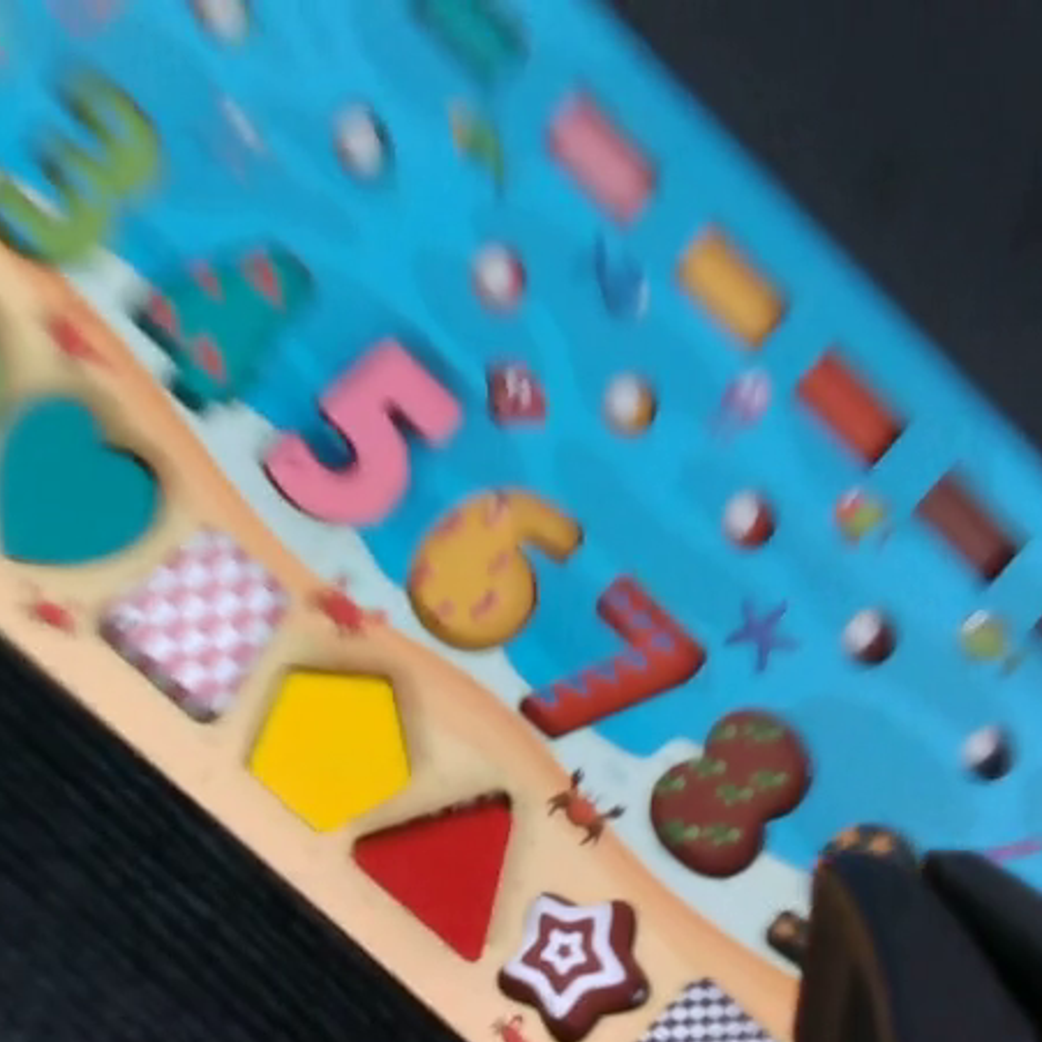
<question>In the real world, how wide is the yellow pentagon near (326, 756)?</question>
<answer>Close to 1.3in.</answer>
